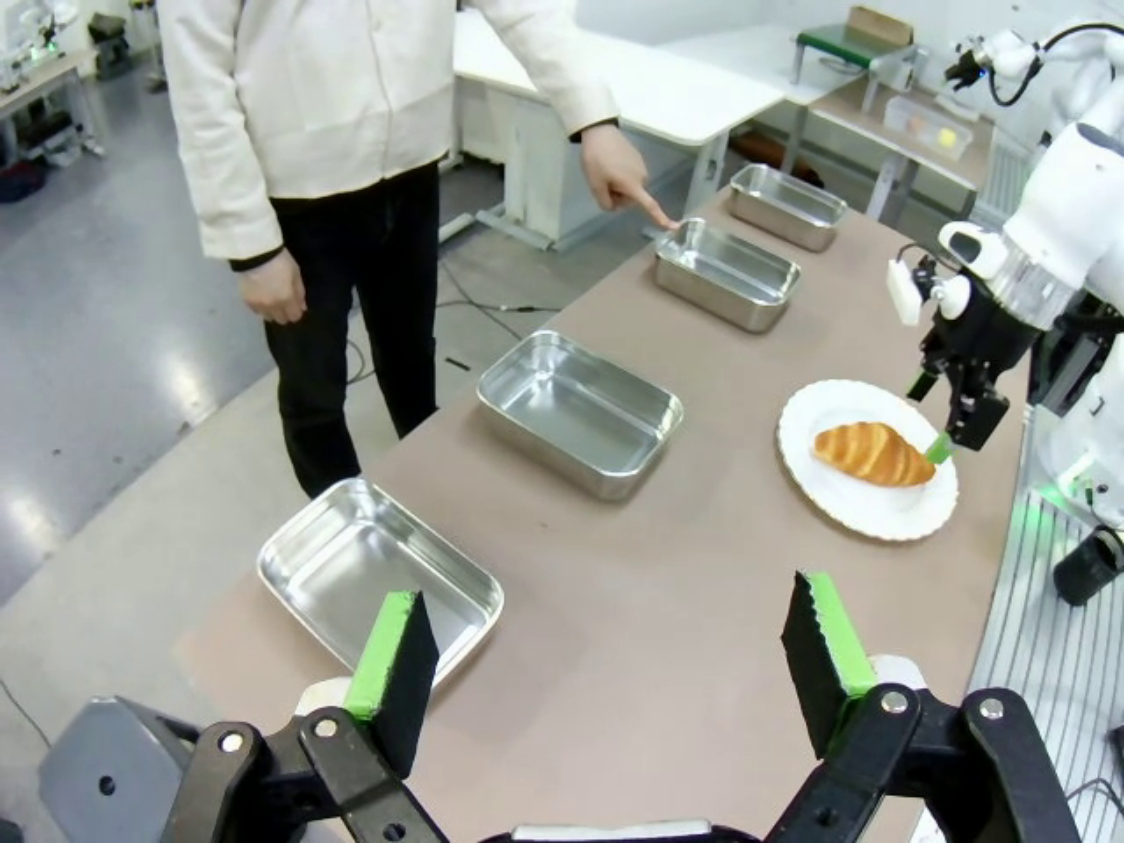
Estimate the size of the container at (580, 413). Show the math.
Actual span ≈ 18.6 cm
Edge pixels: (497, 363), (656, 458)
Apparent span = √((656 - 497)² + (458 - 363)²) = 185 px
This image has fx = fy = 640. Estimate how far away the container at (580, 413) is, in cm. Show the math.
Distance = focal length · actual span / apparent span = 640 · 18.6 / 185 = 64.3 cm
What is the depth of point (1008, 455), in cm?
68.5
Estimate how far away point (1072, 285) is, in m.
0.395
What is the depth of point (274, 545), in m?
0.481
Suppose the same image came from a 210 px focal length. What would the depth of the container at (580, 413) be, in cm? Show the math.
Distance = focal length · actual span / apparent span = 210 · 18.6 / 185 = 21.1 cm
